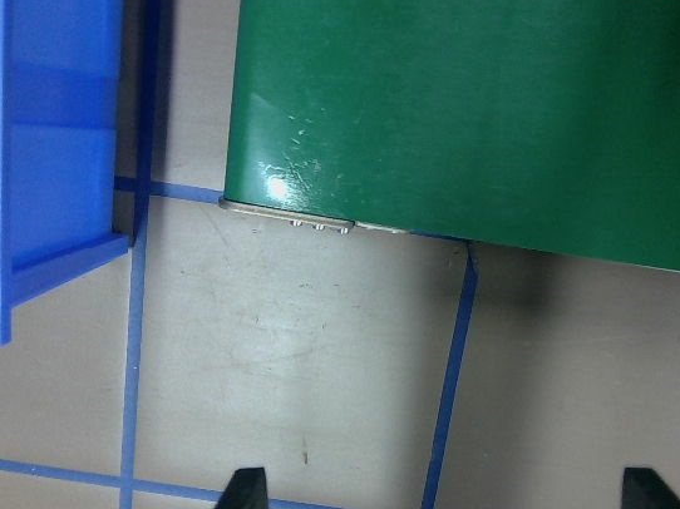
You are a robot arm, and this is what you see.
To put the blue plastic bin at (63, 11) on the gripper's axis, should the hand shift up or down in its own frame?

You'd move up.

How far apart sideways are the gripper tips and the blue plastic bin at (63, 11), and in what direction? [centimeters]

Maybe 19.7 cm to the left.

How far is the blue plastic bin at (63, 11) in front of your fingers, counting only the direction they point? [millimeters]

That'd be 171 mm.

